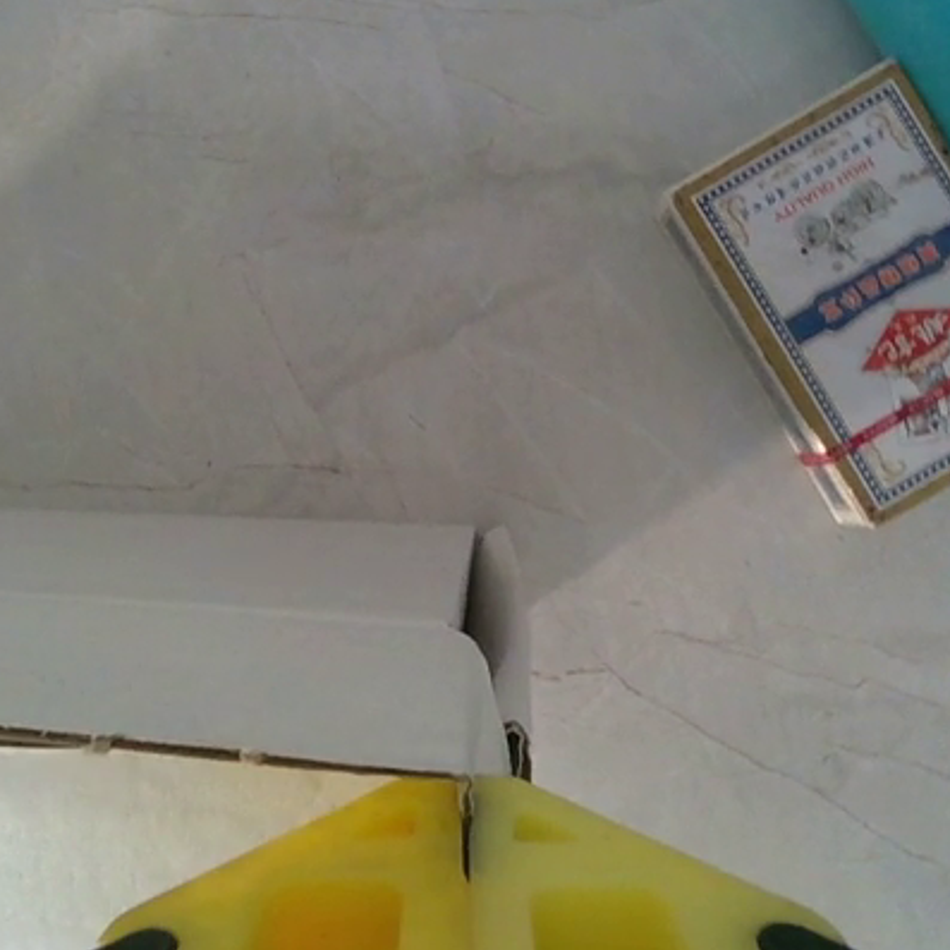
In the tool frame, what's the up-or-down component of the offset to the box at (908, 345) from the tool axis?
0.7 cm up
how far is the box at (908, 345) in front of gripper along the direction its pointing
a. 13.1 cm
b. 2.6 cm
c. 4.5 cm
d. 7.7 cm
a.
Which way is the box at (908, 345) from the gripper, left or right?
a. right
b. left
a.
